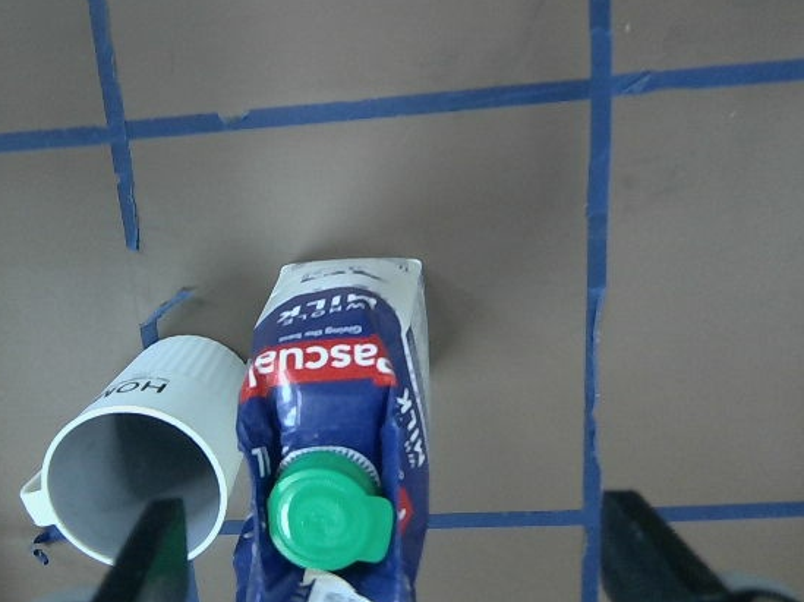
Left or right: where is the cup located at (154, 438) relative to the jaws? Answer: left
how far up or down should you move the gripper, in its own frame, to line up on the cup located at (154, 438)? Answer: down by 6.8 centimeters
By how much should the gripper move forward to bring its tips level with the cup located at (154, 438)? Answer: 22.4 centimeters
